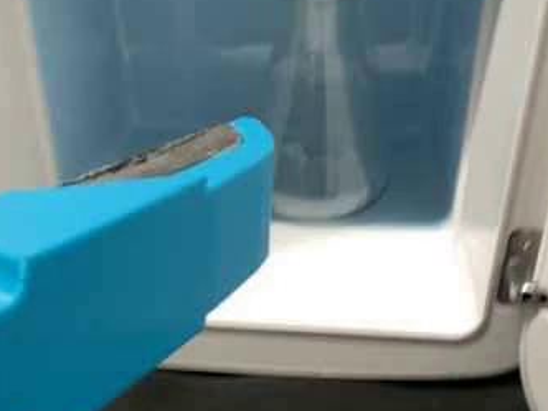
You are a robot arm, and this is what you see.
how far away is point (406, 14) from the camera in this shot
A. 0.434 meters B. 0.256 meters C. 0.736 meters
A.
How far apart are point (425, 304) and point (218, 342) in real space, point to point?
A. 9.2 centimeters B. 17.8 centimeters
A.
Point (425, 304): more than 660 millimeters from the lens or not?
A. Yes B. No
B.
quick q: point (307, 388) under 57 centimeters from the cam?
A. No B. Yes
B.
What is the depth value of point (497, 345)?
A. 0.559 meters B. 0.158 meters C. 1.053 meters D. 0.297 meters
D.
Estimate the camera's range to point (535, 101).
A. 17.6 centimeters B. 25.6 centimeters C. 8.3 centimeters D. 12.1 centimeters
B.
